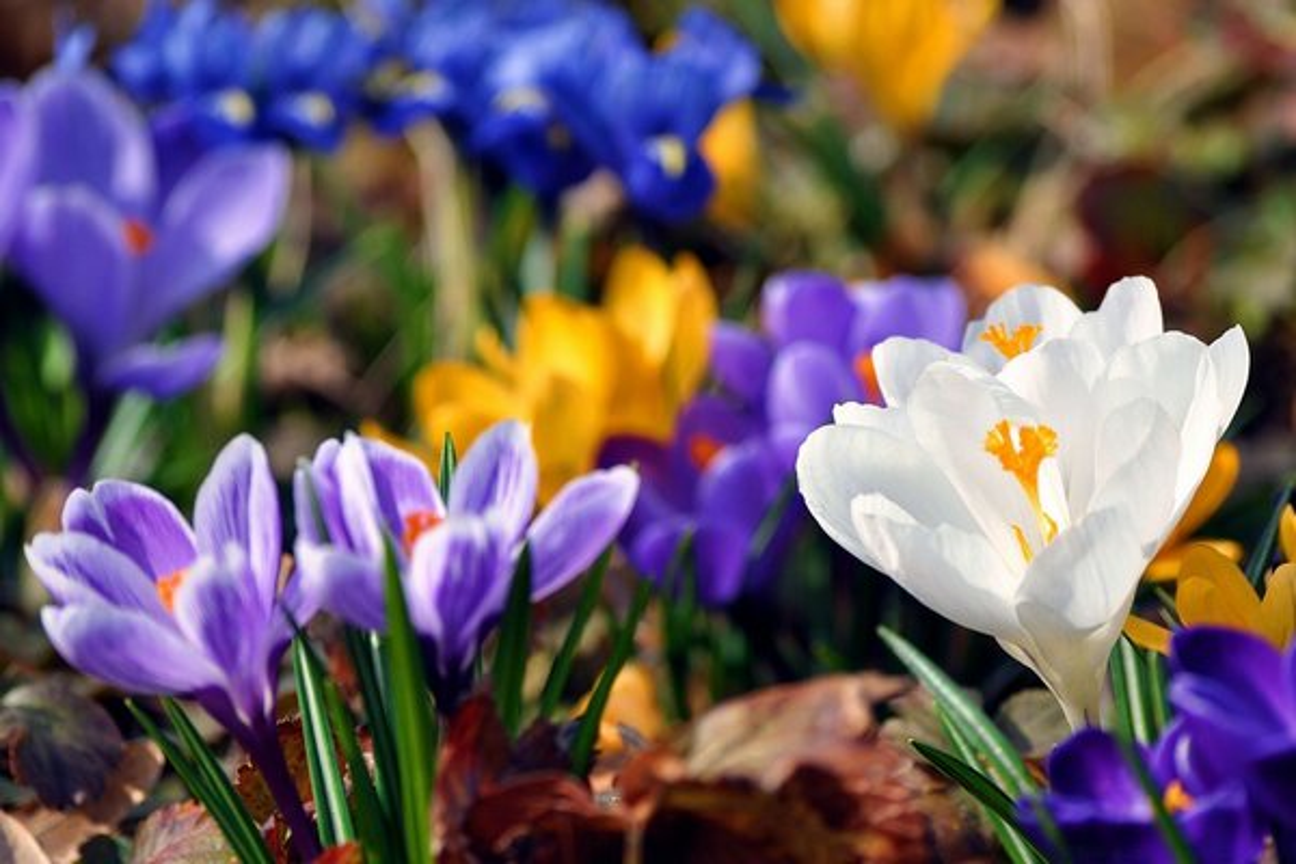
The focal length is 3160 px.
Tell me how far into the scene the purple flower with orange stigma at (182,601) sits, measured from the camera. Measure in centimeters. 42.7 cm
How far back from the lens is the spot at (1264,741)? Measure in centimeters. 39.1 cm
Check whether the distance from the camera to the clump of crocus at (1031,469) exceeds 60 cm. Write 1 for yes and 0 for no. 0
